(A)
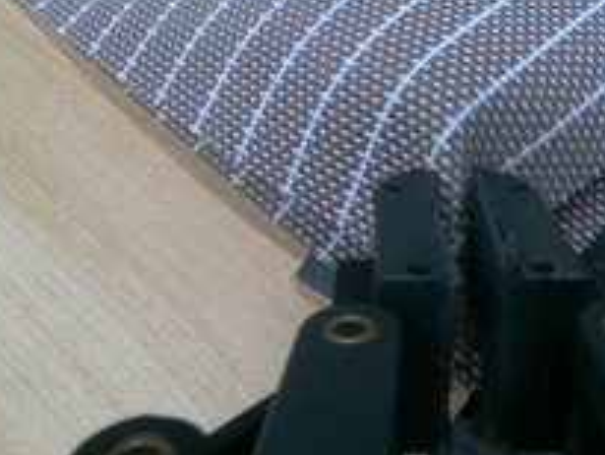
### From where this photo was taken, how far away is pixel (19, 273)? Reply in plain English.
It's 14.4cm away.

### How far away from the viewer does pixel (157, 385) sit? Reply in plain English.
Approximately 13.0cm.

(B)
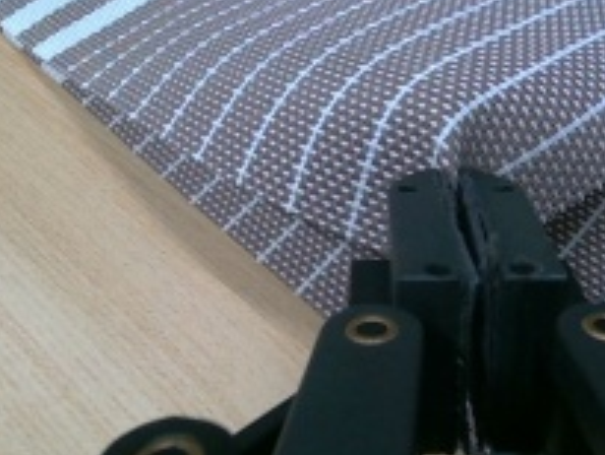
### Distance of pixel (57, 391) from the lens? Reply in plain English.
Maybe 15.1cm.

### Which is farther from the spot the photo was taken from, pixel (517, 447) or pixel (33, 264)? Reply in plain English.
I'd go with pixel (33, 264).

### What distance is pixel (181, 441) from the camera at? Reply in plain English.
About 6.2cm from the camera.

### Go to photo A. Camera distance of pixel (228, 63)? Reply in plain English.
That's 13.9cm.

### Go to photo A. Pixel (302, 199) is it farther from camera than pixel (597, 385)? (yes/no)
Yes.

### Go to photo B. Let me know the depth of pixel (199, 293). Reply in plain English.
Close to 15.3cm.

